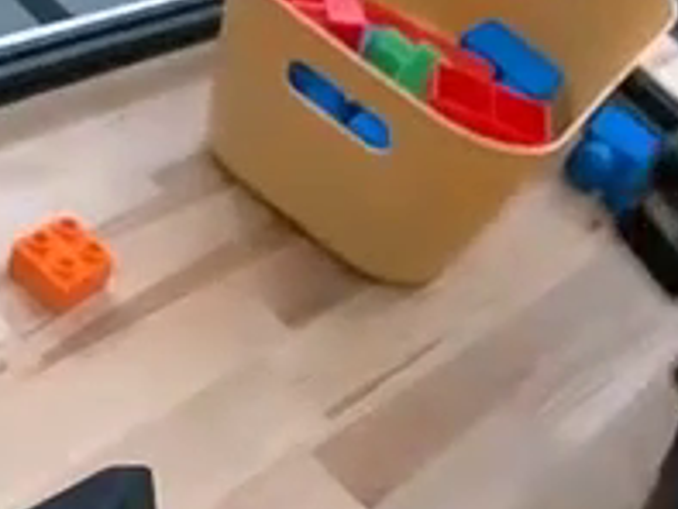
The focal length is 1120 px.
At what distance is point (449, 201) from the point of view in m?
0.531

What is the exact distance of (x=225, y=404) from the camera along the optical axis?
1.626 feet

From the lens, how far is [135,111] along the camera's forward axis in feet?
1.994

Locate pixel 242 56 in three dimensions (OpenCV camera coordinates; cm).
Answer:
(-4.5, -9.3, 54.1)

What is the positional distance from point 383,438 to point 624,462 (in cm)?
13.5

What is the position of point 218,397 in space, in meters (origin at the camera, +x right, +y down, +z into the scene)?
(-0.053, 0.064, 0.497)

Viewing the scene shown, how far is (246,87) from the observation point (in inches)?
21.72

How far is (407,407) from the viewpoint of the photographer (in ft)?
1.748

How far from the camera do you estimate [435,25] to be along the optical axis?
29.01 inches

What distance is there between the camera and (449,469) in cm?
51.4

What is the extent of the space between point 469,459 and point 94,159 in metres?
0.239

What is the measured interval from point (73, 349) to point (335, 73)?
16.8 centimetres

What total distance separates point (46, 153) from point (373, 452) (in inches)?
8.63

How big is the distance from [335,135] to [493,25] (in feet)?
0.779

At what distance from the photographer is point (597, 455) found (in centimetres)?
55.6

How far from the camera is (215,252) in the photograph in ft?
1.832

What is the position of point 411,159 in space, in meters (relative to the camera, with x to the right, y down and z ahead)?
(0.034, -0.043, 0.516)
